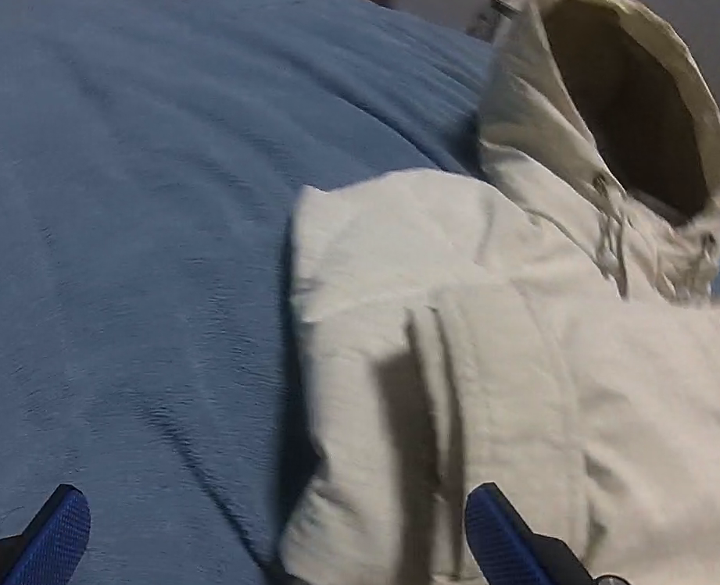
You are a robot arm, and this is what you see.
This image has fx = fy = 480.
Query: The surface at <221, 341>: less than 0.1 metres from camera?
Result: no
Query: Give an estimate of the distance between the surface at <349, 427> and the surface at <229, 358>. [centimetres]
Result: 8.1 centimetres
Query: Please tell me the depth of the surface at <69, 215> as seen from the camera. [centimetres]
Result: 24.5 centimetres
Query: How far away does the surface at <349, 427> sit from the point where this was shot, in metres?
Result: 0.168 metres
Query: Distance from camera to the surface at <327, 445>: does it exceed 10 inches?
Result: no
